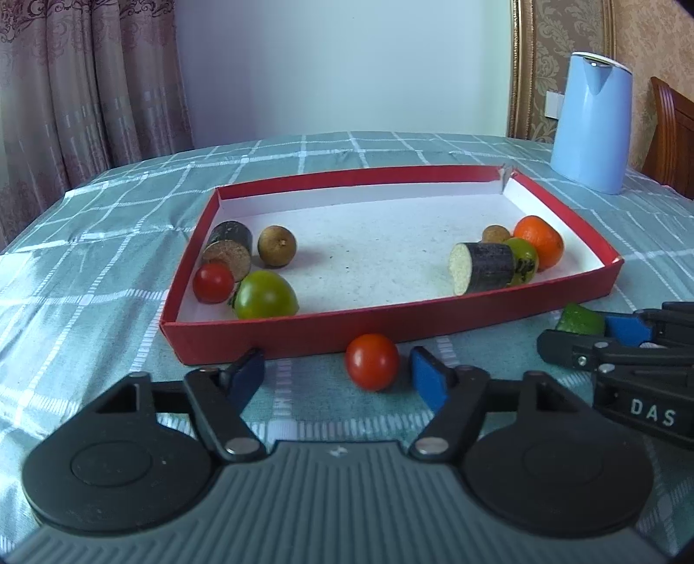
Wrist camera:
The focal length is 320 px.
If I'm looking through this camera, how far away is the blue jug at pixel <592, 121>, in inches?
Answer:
about 13.9 inches
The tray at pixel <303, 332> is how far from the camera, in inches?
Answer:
about 6.1 inches
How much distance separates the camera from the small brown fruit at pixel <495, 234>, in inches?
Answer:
about 8.7 inches
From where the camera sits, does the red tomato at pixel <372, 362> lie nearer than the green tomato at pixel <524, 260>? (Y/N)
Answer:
Y
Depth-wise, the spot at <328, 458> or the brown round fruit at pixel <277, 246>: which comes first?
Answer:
the spot at <328, 458>
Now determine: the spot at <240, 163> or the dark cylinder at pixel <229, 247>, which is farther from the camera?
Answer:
the spot at <240, 163>
